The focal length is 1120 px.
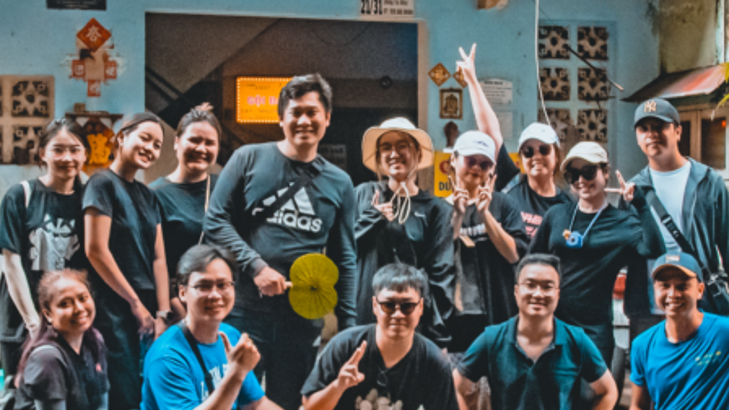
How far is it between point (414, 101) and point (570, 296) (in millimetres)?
5128

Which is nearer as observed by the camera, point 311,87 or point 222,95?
point 311,87

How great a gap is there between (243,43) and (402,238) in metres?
4.64

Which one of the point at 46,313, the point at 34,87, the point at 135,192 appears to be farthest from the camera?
the point at 34,87

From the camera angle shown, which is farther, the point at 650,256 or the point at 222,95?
the point at 222,95

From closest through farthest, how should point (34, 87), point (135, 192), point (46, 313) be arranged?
point (46, 313)
point (135, 192)
point (34, 87)

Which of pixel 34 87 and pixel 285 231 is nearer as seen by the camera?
pixel 285 231

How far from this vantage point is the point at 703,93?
7833mm

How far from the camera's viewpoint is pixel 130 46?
8.45m

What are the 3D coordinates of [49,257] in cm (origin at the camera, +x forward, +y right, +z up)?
(507, -142, -24)

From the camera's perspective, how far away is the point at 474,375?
4.67 meters

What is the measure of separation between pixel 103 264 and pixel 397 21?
4890 mm

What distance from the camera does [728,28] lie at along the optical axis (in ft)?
26.3

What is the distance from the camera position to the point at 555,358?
459 centimetres

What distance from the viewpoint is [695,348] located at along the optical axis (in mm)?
4412

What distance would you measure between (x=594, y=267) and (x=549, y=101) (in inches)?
159

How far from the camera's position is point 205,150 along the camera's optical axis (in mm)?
4788

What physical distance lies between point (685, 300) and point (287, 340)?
1.63 meters

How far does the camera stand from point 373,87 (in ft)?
32.1

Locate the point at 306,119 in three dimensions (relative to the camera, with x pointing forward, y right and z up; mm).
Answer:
(4706, -243, 359)

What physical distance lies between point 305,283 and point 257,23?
4.89 m

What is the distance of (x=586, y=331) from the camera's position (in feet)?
16.6

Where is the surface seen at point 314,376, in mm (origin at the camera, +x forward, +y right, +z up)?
(4328, -191, -660)
